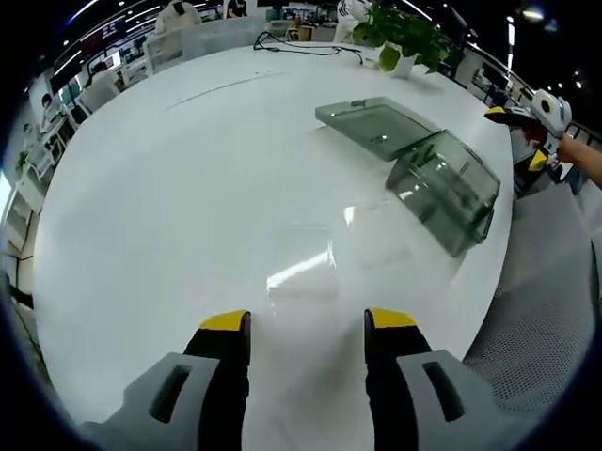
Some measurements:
The camera sees the surface at x=331, y=325 at a depth of 12.7 centimeters.
distance from the surface at x=256, y=202 to the surface at x=363, y=289 is roughly 11.7 centimeters
In terms of distance to the camera, between the surface at x=429, y=195 and the surface at x=363, y=289 the larger belongs to the surface at x=429, y=195.
The photo places the surface at x=259, y=387 at a depth of 9.9 centimeters.
Relative to the camera, the surface at x=188, y=287 sits at a depth of 12.9 centimeters.
